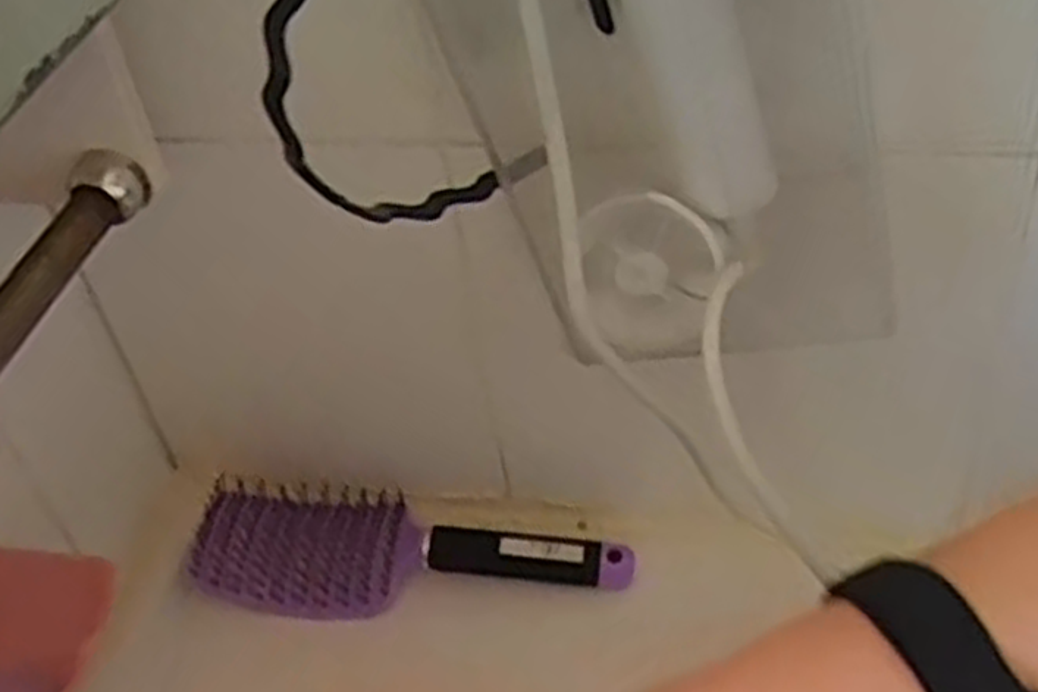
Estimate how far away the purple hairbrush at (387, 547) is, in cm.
63.0
